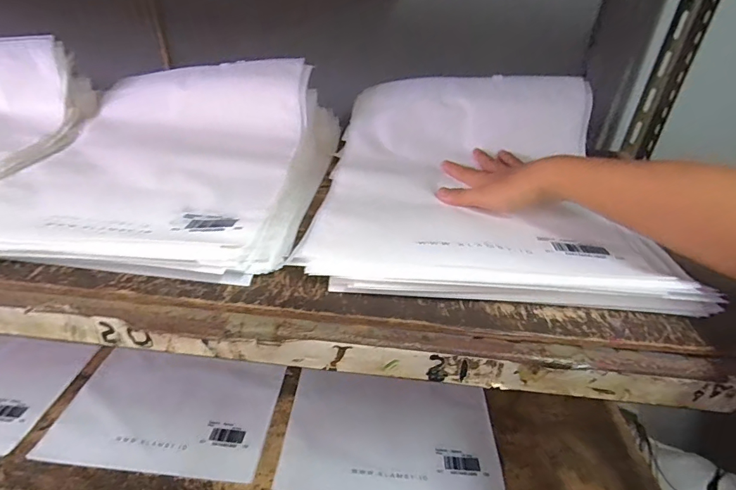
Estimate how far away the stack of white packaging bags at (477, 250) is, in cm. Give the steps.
Edge pixels: (286, 261), (719, 292)
Actual size ≈ 47.3 cm
Size in pixels = √((719 − 286)² + (292 − 261)²) = 434 px
Focal length ≈ 430 px
Depth = focal length × actual size ÷ size in pixels = 430 × 47.3 ÷ 434 = 46.9 cm
